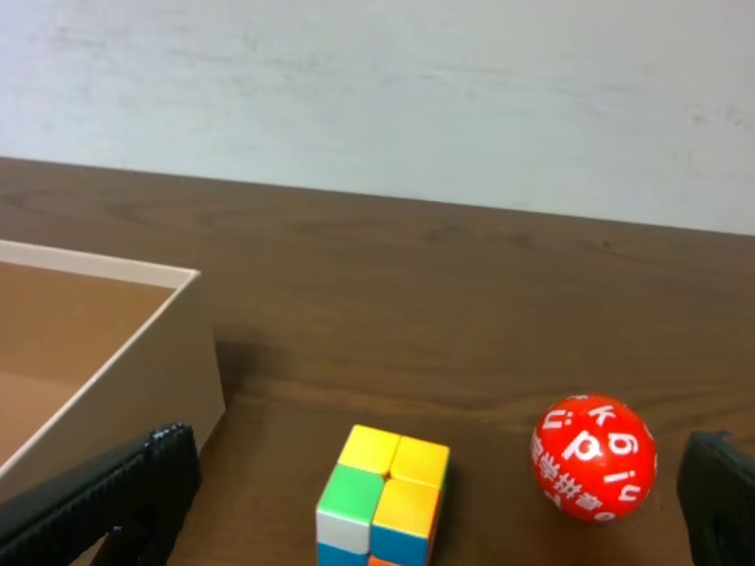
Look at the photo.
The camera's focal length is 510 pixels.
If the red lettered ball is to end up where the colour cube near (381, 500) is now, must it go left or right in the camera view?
left
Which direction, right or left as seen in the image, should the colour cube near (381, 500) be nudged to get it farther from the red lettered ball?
left
